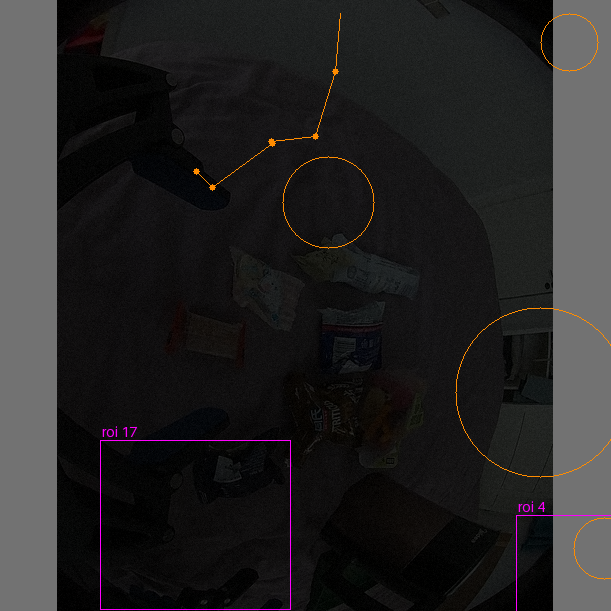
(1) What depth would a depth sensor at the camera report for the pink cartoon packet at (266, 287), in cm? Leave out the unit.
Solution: 17.5
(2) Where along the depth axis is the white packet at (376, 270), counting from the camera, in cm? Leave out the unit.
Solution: 25.2
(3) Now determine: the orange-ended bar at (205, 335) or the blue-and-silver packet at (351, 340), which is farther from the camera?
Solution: blue-and-silver packet
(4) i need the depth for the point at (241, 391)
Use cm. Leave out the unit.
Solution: 17.2
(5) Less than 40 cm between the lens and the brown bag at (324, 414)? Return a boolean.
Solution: true
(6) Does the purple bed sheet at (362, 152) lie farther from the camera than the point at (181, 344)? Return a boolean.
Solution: true
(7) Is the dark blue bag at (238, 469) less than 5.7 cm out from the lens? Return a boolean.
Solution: false
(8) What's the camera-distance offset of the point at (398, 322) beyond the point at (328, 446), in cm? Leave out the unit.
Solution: 7.5
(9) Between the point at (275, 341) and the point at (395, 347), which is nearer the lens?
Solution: point at (275, 341)
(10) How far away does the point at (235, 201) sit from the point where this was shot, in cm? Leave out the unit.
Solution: 18.1
